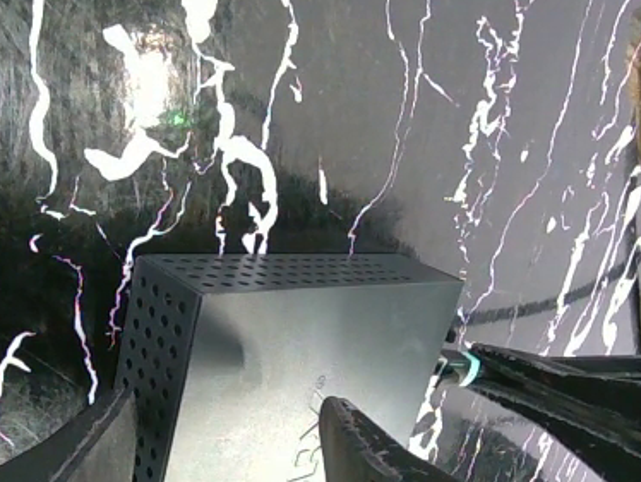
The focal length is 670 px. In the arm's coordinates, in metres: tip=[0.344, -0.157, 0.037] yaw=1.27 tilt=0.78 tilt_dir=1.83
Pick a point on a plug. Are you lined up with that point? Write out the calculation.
Plug: pixel (461, 367)
Going straight down, the gripper lands at: (228, 413)
Offset right in the picture ≈ 0.114 m
Offset up in the picture ≈ -0.035 m, ignoring height (the point only appears above the landing spot because of the viewpoint)
Picture right, in the arm's axes = (cos(yaw), sin(yaw)) = (cos(1.27), sin(1.27)) = (0.296, 0.955)
Picture up, in the arm's axes = (-sin(yaw), cos(yaw)) = (-0.955, 0.296)
Move = offset right × picture right + offset up × picture up = 0.114 × (0.296, 0.955) + (-0.035) × (-0.955, 0.296) = (0.067, 0.099) m
Goal = tip + move = (0.344, -0.157) + (0.067, 0.099) = (0.411, -0.058) m
Length of the move = √(0.067² + 0.099²) = 0.120 m
Lined up (within 0.02 m)? 0.120 ≥ 0.02, so no
